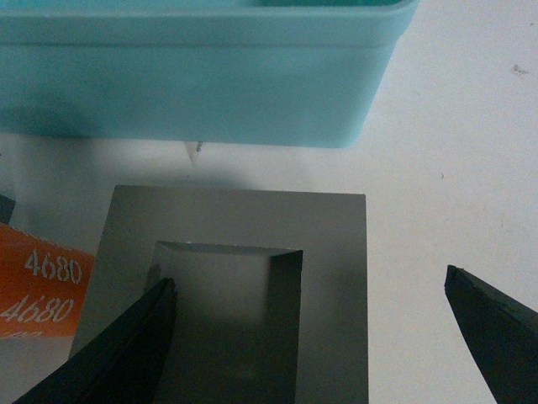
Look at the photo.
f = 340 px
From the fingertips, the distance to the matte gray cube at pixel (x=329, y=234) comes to 1.9 cm.
